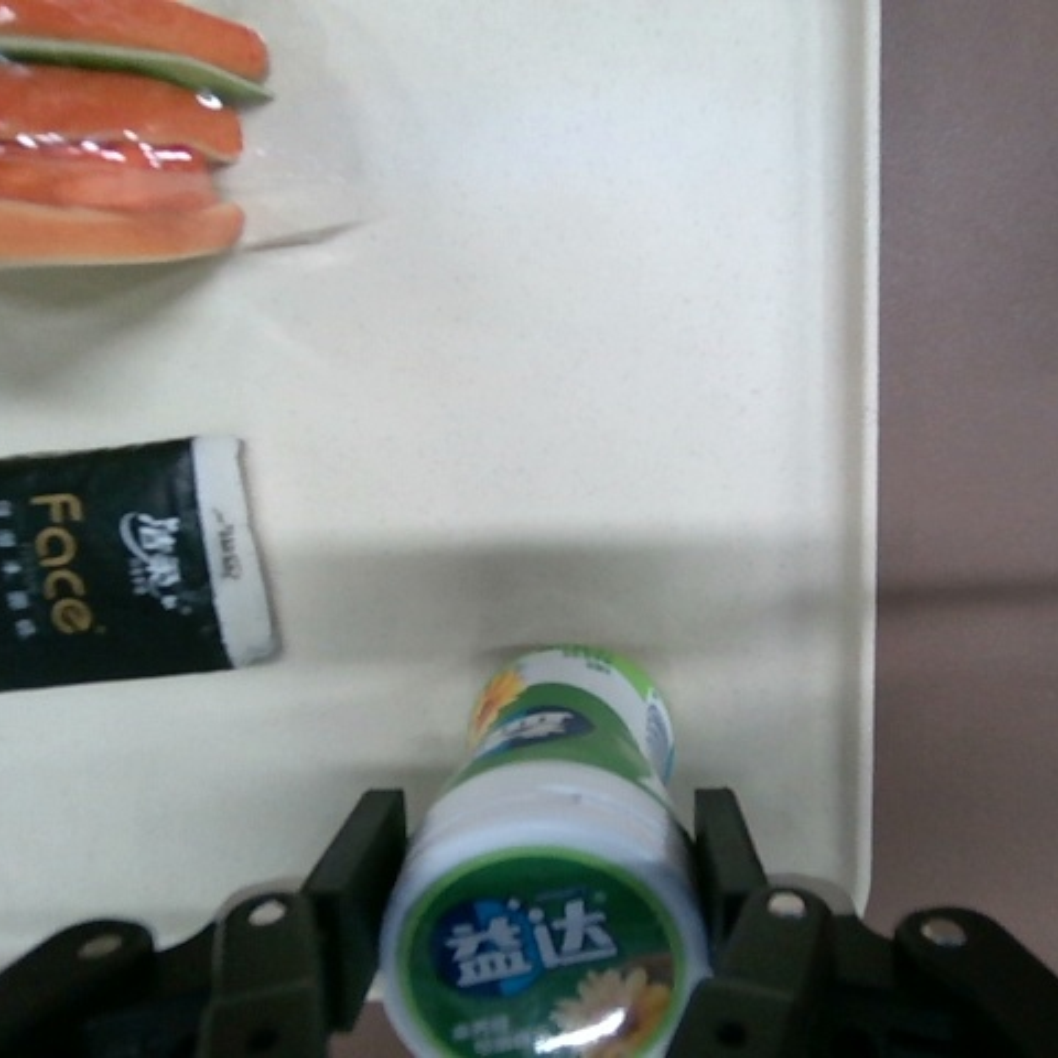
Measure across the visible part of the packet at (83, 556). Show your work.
True size ≈ 5.2 cm
Edge pixels: (72, 455), (98, 683)
Apparent size = √((98 - 72)² + (683 - 455)²) = 229 px
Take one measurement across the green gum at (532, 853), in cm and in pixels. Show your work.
True size ≈ 4.5 cm
Edge pixels: (408, 853), (688, 853)
Apparent size = 688 - 408 = 280 px
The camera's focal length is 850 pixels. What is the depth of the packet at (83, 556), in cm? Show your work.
Depth = focal length × true size / apparent size = 850 × 5.2 / 229 = 19.3 cm
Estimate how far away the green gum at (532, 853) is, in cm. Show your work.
Depth = focal length × true size / apparent size = 850 × 4.5 / 280 = 13.7 cm
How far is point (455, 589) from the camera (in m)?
0.214
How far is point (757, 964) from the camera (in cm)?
9.3
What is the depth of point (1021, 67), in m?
0.192
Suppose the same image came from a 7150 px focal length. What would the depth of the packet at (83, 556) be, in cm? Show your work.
Depth = focal length × true size / apparent size = 7150 × 5.2 / 229 = 162.4 cm
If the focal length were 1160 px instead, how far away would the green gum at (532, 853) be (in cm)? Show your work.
Depth = focal length × true size / apparent size = 1160 × 4.5 / 280 = 18.6 cm
